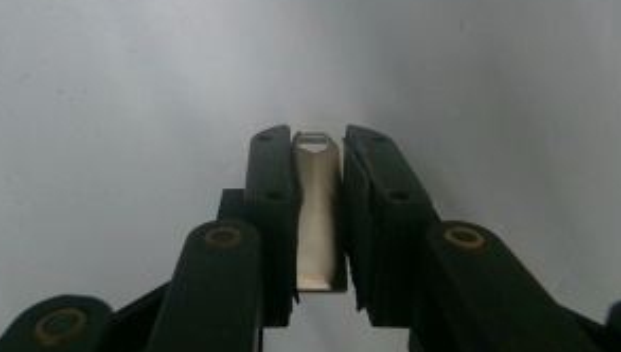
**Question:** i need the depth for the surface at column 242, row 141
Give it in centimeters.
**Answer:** 13.4 centimeters

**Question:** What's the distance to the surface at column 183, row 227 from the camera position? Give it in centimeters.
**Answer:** 13.6 centimeters

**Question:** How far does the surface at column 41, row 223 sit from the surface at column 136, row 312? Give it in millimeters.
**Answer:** 91 millimeters

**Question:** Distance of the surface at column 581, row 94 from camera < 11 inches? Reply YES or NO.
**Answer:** YES

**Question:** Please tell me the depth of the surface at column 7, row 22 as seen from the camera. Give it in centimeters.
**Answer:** 13.1 centimeters

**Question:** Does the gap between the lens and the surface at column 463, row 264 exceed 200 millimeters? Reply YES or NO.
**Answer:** NO

